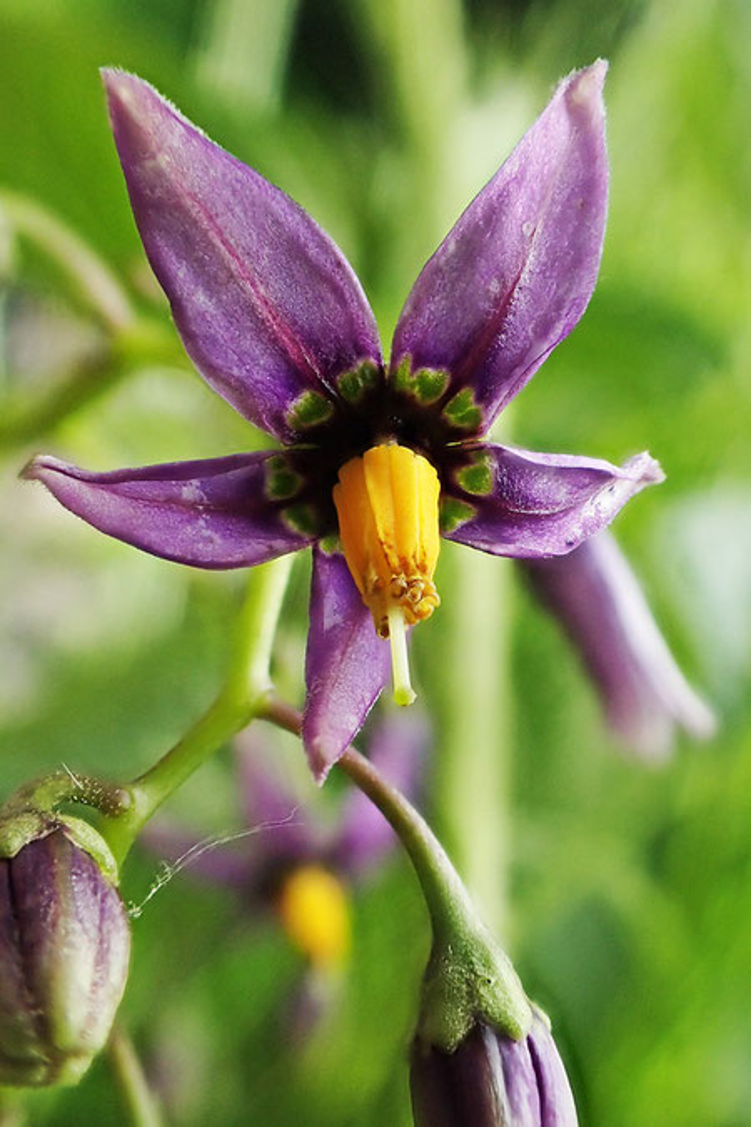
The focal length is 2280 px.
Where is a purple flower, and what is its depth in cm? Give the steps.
Position in the image: (352, 398)
Endpoints: (317, 773), (568, 77)
Size in pixels = √((568 - 317)² + (773 - 77)²) = 740 px
True size ≈ 1.8 cm
Depth = focal length × true size / size in pixels = 2280 × 1.8 / 740 = 5.5 cm
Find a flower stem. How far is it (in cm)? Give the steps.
Position in the image: (449, 910)
Endpoints: (276, 700), (516, 1037)
Size in pixels = √((516 - 276)² + (1037 - 700)²) = 414 px
True size ≈ 1.1 cm
Depth = focal length × true size / size in pixels = 2280 × 1.1 / 414 = 6.1 cm
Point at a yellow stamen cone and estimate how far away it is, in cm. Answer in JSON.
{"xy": [391, 543], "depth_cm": 5.7}
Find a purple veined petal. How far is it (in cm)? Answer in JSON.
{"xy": [516, 261], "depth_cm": 5.5}
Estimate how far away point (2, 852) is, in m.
0.056
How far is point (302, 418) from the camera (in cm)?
5.9
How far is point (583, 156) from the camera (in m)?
0.054
